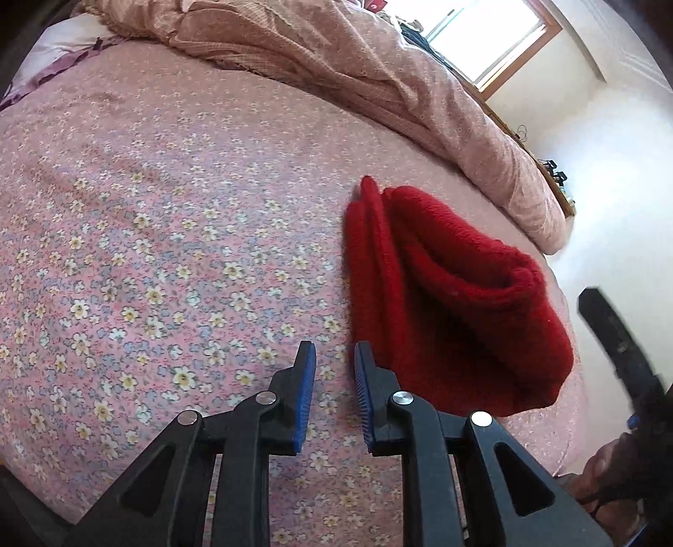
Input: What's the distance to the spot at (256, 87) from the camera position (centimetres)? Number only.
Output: 30.1
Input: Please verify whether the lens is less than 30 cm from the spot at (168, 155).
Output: Yes
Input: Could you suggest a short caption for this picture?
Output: Red cloth on a floral bedsheet
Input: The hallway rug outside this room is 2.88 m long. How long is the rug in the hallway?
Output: 2.88 m
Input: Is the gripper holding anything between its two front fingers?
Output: No, there is nothing between them.
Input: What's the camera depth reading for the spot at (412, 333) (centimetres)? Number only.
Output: 16.6
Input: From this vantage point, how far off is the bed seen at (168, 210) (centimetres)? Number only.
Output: 14.9
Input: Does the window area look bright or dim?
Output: Very bright, nearly washed out
